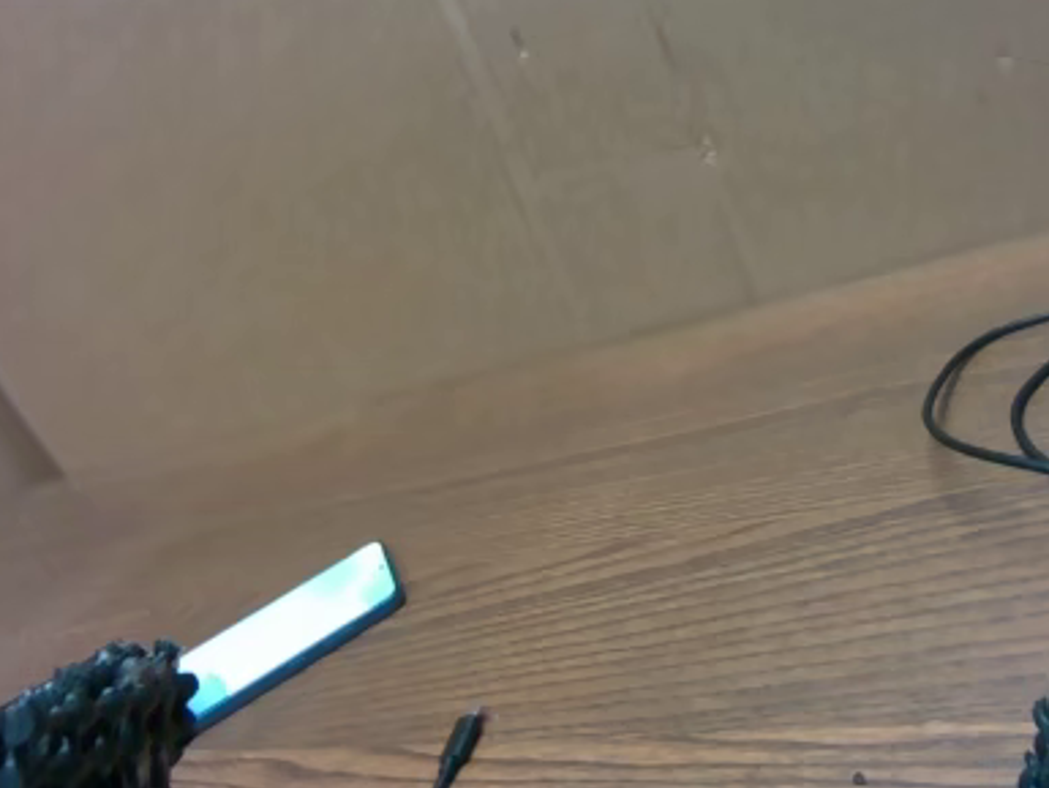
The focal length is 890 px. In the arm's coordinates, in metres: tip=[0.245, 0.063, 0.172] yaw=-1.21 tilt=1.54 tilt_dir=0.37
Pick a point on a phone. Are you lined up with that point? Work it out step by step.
Phone: at (306, 623)
Where the gripper would land if lowered vertically: below the picture
Gap right in the picture: about -0.265 m
Gap up in the picture: about 0.304 m
Picture right, in the arm's axes = (cos(yaw), sin(yaw)) = (cos(-1.21), sin(-1.21)) = (0.353, -0.936)
Picture up, in the arm's axes = (-sin(yaw), cos(yaw)) = (0.936, 0.353)
Move = gap right * picture right + gap up * picture up = -0.265 * (0.353, -0.936) + 0.304 * (0.936, 0.353) = (0.191, 0.355) m
Goal = tip + move = (0.245, 0.063) + (0.191, 0.355) = (0.436, 0.418) m
Distance to move = sqrt(0.191^2 + 0.355^2) = 0.403 m
Lined up (within 0.02 m)? 0.403 >= 0.02, so no
